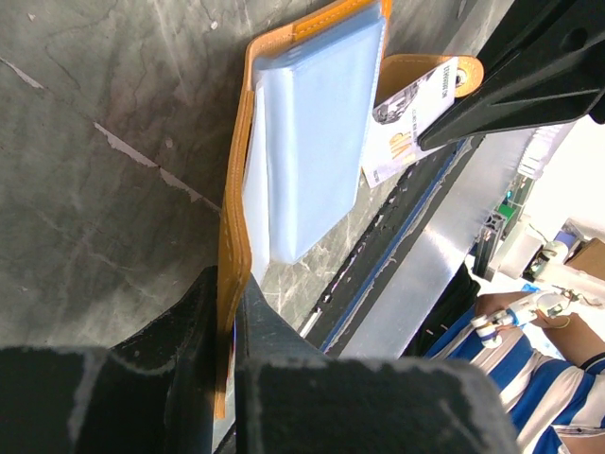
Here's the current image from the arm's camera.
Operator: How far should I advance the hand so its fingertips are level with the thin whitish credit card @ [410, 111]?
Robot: approximately 9.2 cm
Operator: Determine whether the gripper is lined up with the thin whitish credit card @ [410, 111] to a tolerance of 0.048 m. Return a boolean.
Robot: false
